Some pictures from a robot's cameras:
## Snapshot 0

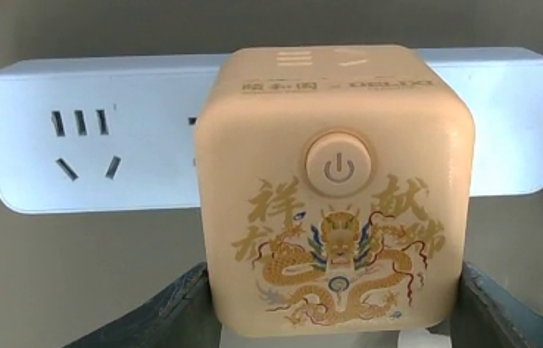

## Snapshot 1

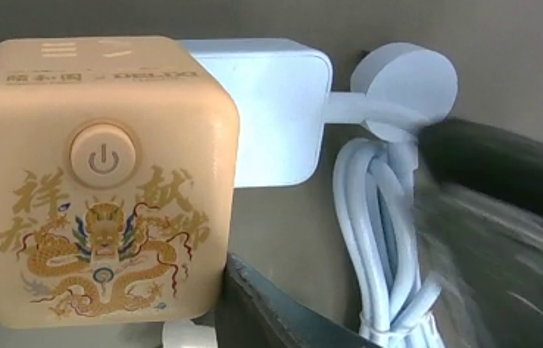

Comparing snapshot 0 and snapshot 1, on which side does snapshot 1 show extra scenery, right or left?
Right.
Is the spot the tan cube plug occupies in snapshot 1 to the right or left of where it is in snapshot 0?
Left.
